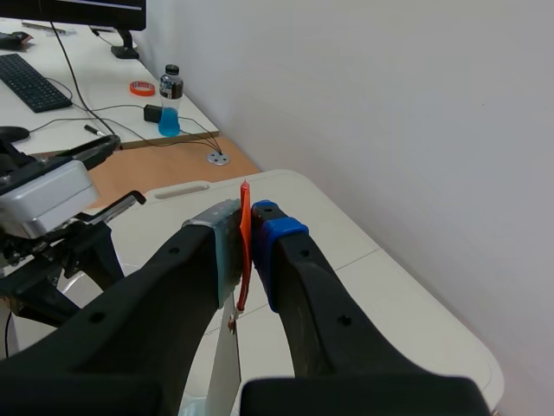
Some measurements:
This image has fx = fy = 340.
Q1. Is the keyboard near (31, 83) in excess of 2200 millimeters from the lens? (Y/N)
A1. N

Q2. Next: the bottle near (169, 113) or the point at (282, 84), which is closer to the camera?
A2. point at (282, 84)

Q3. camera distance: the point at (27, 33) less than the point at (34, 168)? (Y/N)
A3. N

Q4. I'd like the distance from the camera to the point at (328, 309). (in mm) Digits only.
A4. 68

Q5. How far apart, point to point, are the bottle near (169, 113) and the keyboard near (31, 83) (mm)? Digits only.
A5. 480

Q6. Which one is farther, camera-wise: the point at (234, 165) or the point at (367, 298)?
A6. point at (234, 165)

